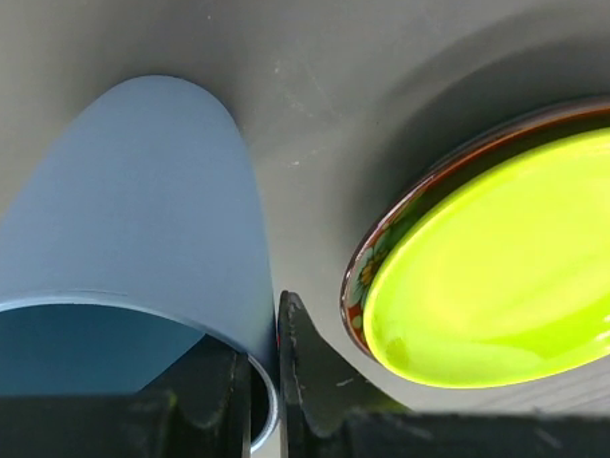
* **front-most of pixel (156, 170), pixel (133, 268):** Pixel (133, 268)
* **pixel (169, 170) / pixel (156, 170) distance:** 0.3 centimetres
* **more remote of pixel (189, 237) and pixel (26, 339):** Pixel (26, 339)
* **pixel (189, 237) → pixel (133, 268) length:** 1.6 centimetres
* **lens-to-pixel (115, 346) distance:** 14.5 centimetres
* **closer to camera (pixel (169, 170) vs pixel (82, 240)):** Pixel (82, 240)
